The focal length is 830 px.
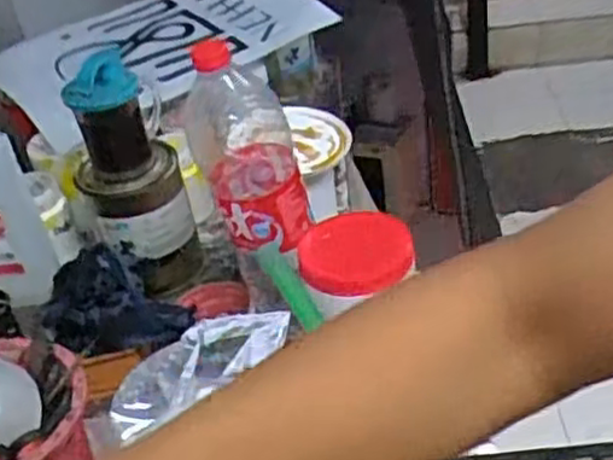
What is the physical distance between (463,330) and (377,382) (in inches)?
1.61

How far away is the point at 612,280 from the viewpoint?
314 millimetres

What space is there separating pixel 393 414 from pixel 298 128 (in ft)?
1.978

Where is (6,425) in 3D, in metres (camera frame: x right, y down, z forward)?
(-0.234, 0.153, 0.665)

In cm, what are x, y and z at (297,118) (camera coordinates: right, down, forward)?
(-0.9, -12.0, 90.7)

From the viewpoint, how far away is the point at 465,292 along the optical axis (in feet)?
1.091

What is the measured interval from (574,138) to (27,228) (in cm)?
204.4

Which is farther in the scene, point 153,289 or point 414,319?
point 153,289

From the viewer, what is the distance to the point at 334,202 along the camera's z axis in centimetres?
105.8

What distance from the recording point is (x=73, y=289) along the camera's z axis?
0.788 m

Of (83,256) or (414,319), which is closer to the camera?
(414,319)

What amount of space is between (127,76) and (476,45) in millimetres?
2039

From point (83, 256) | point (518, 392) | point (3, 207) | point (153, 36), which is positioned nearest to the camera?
point (518, 392)

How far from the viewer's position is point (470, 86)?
273.4 centimetres

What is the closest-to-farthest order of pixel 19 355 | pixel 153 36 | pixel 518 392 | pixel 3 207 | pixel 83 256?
pixel 518 392 → pixel 19 355 → pixel 83 256 → pixel 3 207 → pixel 153 36

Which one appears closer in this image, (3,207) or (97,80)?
(97,80)

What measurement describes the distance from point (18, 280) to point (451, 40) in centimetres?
190.9

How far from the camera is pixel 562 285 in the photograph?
0.323 metres

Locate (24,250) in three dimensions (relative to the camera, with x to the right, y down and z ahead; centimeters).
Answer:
(-30.2, 2.3, 91.9)

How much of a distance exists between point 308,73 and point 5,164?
559mm

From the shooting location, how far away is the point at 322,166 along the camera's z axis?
850 millimetres

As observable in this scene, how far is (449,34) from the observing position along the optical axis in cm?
254.4

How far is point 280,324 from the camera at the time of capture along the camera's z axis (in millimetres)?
741
